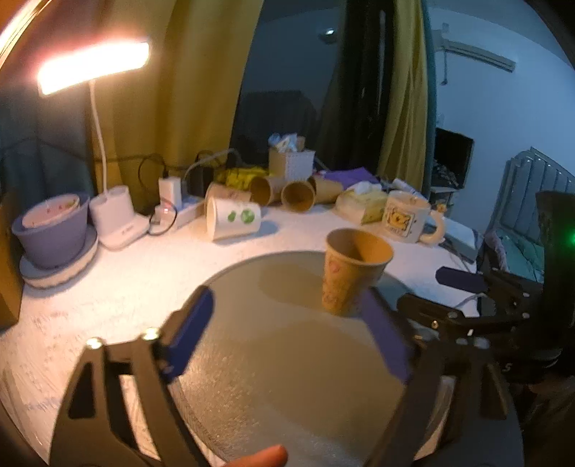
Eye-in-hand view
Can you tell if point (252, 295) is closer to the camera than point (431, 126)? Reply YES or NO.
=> YES
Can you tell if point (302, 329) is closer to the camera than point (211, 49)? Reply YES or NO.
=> YES
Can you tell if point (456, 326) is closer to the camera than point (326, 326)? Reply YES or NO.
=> YES
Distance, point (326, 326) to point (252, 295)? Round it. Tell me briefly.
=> Approximately 0.09 m.
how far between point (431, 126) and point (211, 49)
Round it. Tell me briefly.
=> About 1.18 m, straight-line.
